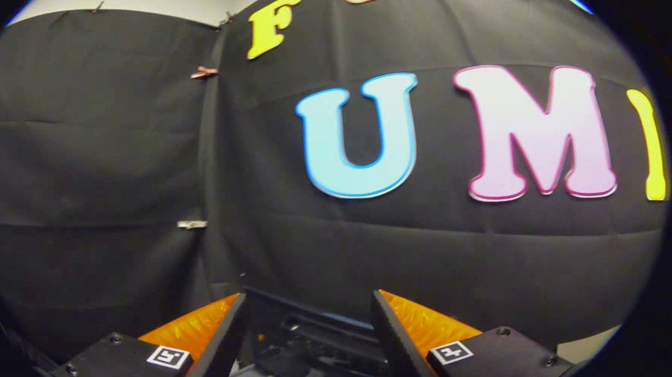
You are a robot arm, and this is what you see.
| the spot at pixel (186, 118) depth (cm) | 81 |
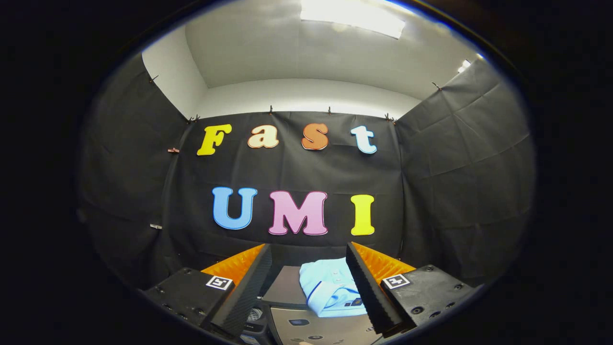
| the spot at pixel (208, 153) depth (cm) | 98 |
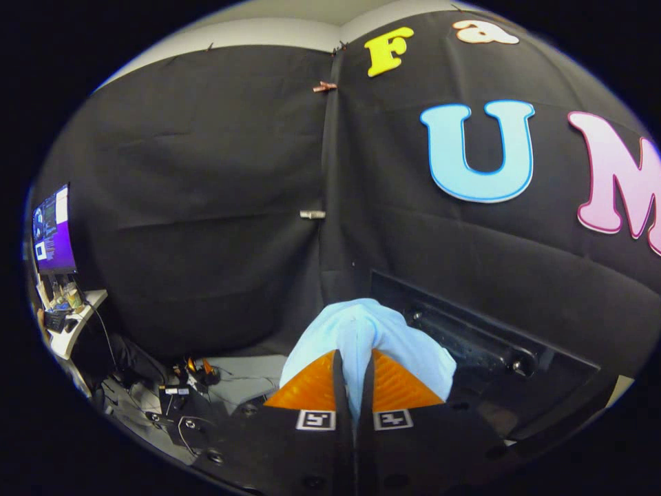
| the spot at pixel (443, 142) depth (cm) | 48 |
